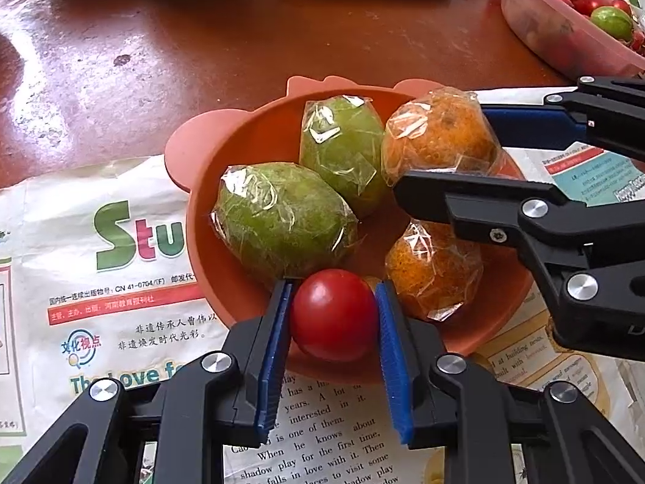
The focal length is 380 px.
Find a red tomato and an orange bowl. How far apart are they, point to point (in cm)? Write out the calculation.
Red tomato: at (334, 315), depth ~ 10.4 cm
Orange bowl: at (230, 264), depth ~ 12.9 cm
Gap in the image plane ~ 3.8 cm
Depth gap = 12.9 - 10.4 = 2.5 cm
Distance = sqrt(gap in the image plane**2 + depth gap**2) = sqrt(3.8**2 + 2.5**2) = 4.5 cm
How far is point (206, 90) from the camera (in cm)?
20.1
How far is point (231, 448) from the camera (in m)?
0.109
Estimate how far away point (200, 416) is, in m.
0.060
